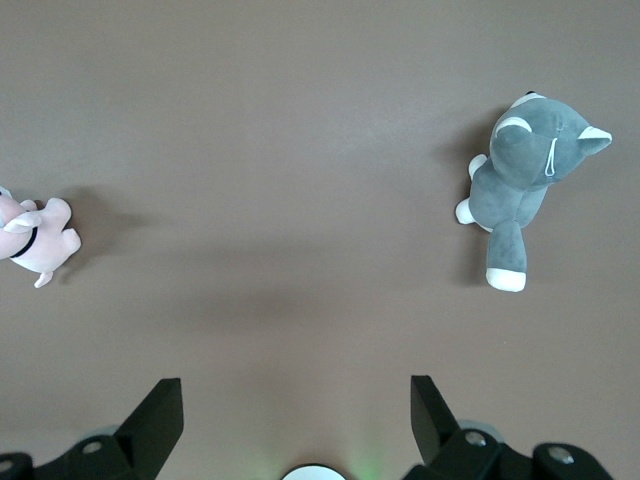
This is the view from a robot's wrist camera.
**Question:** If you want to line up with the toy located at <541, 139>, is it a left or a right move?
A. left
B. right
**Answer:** B

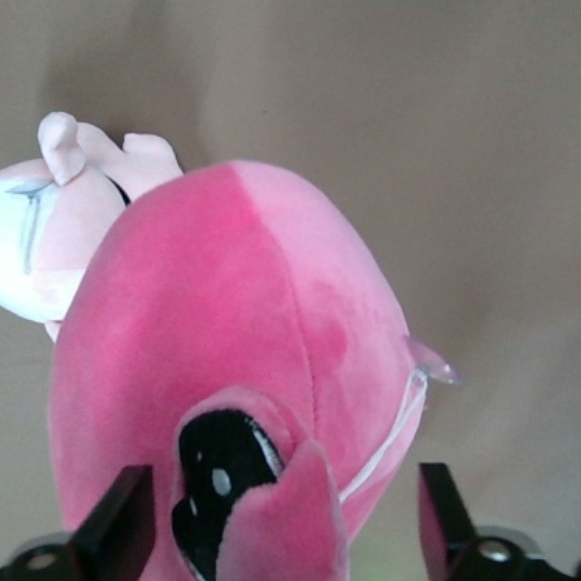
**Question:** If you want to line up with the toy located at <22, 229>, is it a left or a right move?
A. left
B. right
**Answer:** A

